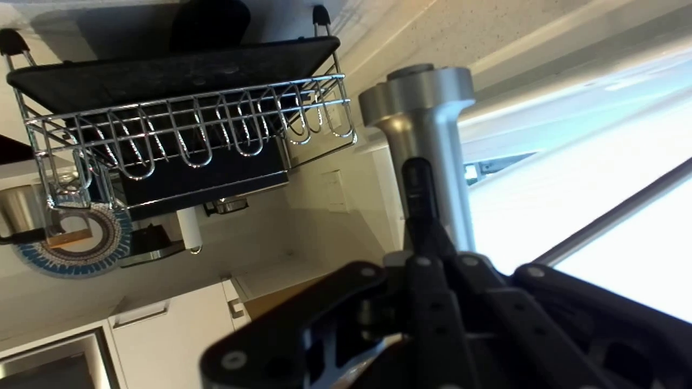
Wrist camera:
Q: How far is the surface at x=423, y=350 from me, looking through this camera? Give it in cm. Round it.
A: Somewhere near 8 cm.
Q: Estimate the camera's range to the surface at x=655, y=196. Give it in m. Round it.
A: The camera is 0.35 m from the surface at x=655, y=196.
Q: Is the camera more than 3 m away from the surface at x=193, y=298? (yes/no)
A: No
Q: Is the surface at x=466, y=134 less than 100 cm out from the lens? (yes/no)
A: Yes
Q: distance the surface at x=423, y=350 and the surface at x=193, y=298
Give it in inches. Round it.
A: That's roughly 57 in.
